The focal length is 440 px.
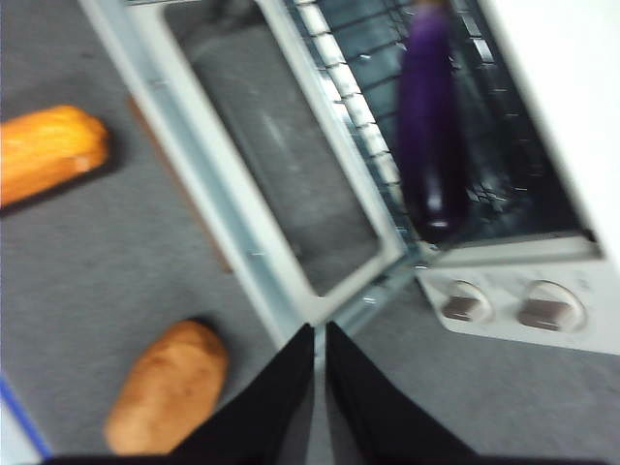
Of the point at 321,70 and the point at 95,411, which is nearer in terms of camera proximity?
the point at 95,411

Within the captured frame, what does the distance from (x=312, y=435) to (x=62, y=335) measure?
20.5 cm

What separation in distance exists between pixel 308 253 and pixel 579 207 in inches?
8.22

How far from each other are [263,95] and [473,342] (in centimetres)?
31.5

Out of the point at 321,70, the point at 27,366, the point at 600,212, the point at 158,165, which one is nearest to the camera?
the point at 600,212

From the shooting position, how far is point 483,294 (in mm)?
330

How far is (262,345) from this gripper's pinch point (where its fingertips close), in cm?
24.2

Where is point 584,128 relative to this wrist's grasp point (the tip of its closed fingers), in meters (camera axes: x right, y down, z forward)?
(0.138, -0.083, 0.106)

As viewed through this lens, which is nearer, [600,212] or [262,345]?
[600,212]

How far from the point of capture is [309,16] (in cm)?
35.8

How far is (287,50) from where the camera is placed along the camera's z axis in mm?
370

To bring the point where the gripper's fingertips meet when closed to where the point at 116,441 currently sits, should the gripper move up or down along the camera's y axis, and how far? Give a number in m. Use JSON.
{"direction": "down", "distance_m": 0.097}

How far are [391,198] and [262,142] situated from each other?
12.1 centimetres

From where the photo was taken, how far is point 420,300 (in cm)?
42.3

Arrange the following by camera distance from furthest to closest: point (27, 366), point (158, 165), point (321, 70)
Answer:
point (321, 70), point (158, 165), point (27, 366)

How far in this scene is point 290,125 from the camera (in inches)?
15.13

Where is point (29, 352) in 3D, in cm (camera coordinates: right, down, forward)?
(-18.9, 8.0, 28.7)

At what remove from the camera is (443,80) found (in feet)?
0.980

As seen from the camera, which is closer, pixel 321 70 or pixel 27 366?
pixel 27 366

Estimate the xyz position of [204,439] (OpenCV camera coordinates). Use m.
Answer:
(-0.018, 0.033, 0.070)

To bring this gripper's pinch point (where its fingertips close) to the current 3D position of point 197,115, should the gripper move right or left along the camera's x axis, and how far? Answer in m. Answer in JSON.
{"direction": "left", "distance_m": 0.064}

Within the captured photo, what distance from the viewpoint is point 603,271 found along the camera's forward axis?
240 mm

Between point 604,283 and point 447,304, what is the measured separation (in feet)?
0.409

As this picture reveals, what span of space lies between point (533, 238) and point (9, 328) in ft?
1.140

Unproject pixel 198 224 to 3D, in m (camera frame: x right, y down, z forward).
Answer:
(-0.094, -0.005, 0.342)

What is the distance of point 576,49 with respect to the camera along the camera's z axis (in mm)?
234

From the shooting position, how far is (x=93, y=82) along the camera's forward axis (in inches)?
12.64
